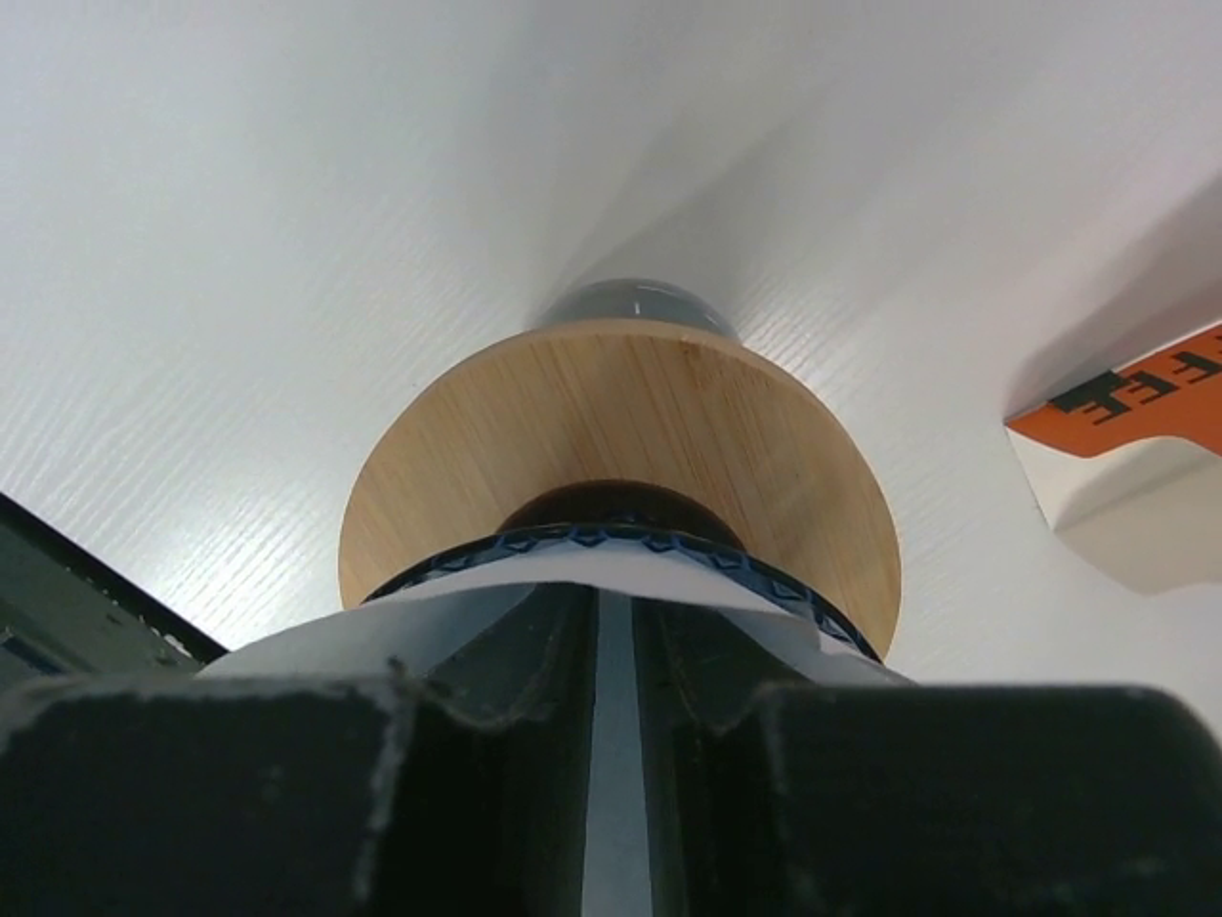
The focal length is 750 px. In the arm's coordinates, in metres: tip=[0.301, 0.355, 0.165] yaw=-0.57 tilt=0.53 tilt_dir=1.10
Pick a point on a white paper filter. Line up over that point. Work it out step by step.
White paper filter: pixel (573, 570)
Spot straight below the gripper: (613, 547)
Gap right in the image ≈ -0.002 m
Gap up in the image ≈ 0.019 m, after correcting for the viewing angle (in raw pixels, the point is below the landing spot)
Image right, in the arm's axes = (cos(yaw), sin(yaw)) = (cos(-0.57), sin(-0.57)) = (0.842, -0.540)
Image up, in the arm's axes = (-sin(yaw), cos(yaw)) = (0.540, 0.842)
Move = gap right × image right + gap up × image up = -0.002 × (0.842, -0.540) + 0.019 × (0.540, 0.842) = (0.009, 0.017) m
Target = tip + move = (0.301, 0.355) + (0.009, 0.017) = (0.310, 0.372) m
Length of the move = √(0.009² + 0.017²) = 0.019 m
Lined up to begin with (within 0.02 m)? 0.019 < 0.02, so yes
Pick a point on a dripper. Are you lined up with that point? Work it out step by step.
Dripper: pixel (621, 430)
Spot straight below the gripper: (613, 547)
Gap right in the image ≈ 0.002 m
Gap up in the image ≈ 0.025 m
Image right, in the arm's axes = (cos(yaw), sin(yaw)) = (cos(-0.57), sin(-0.57)) = (0.842, -0.540)
Image up, in the arm's axes = (-sin(yaw), cos(yaw)) = (0.540, 0.842)
Move = gap right × image right + gap up × image up = 0.002 × (0.842, -0.540) + 0.025 × (0.540, 0.842) = (0.015, 0.020) m
Target = tip + move = (0.301, 0.355) + (0.015, 0.020) = (0.316, 0.375) m
Length of the move = √(0.015² + 0.020²) = 0.025 m
Lined up (within 0.02 m)? 0.025 ≥ 0.02, so no
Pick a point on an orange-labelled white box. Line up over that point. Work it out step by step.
Orange-labelled white box: pixel (1125, 501)
Spot straight below the gripper: (613, 547)
Gap right in the image ≈ 0.192 m
Gap up in the image ≈ -0.051 m, after correcting for the viewing angle (in raw pixels, the point is above the landing spot)
Image right, in the arm's axes = (cos(yaw), sin(yaw)) = (cos(-0.57), sin(-0.57)) = (0.842, -0.540)
Image up, in the arm's axes = (-sin(yaw), cos(yaw)) = (0.540, 0.842)
Move = gap right × image right + gap up × image up = 0.192 × (0.842, -0.540) + (-0.051) × (0.540, 0.842) = (0.134, -0.147) m
Target = tip + move = (0.301, 0.355) + (0.134, -0.147) = (0.435, 0.208) m
Length of the move = √(0.134² + (-0.147)²) = 0.199 m
Lined up to begin with (within 0.02 m)? 0.199 ≥ 0.02, so no
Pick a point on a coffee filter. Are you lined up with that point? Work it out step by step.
Coffee filter: pixel (617, 558)
Spot straight below the gripper: (613, 547)
Gap right in the image ≈ 0.003 m
Gap up in the image ≈ 0.019 m
Image right, in the arm's axes = (cos(yaw), sin(yaw)) = (cos(-0.57), sin(-0.57)) = (0.842, -0.540)
Image up, in the arm's axes = (-sin(yaw), cos(yaw)) = (0.540, 0.842)
Move = gap right × image right + gap up × image up = 0.003 × (0.842, -0.540) + 0.019 × (0.540, 0.842) = (0.013, 0.014) m
Target = tip + move = (0.301, 0.355) + (0.013, 0.014) = (0.314, 0.369) m
Length of the move = √(0.013² + 0.014²) = 0.019 m
Lined up (within 0.02 m)? 0.019 < 0.02, so yes
